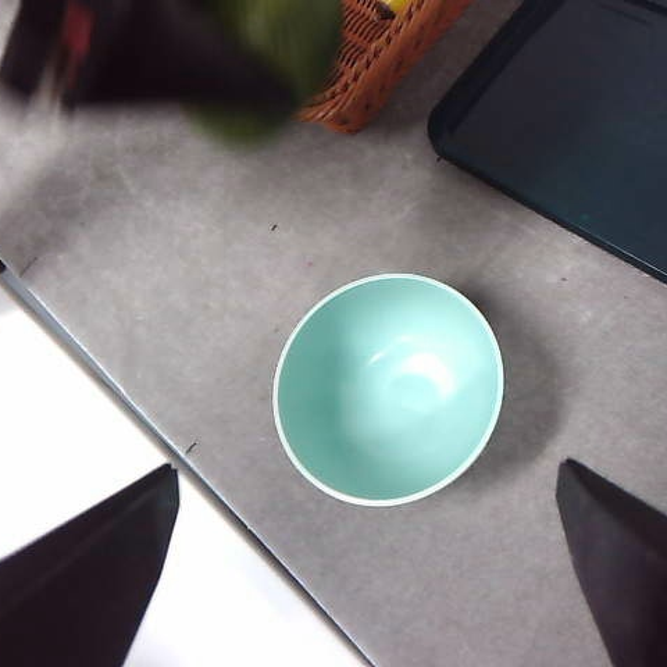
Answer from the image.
Are my finger tips less than 0.7 m off from the basket near (380,49)?
Answer: Yes
Are my finger tips less than 0.1 m off from the teal bowl near (389,382)?
Answer: No
